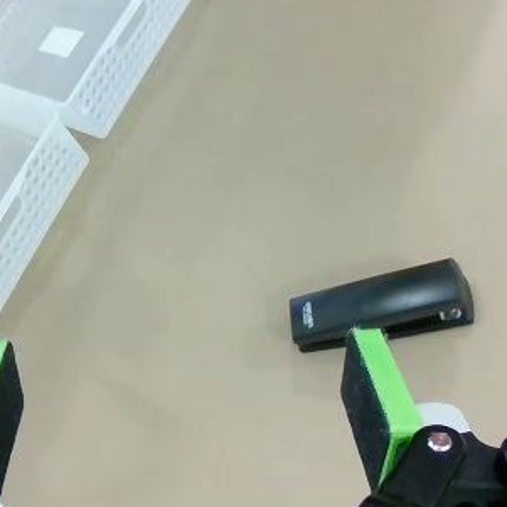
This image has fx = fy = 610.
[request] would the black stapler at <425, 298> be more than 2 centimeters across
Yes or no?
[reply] Yes
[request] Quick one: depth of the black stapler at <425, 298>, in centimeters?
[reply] 33.7
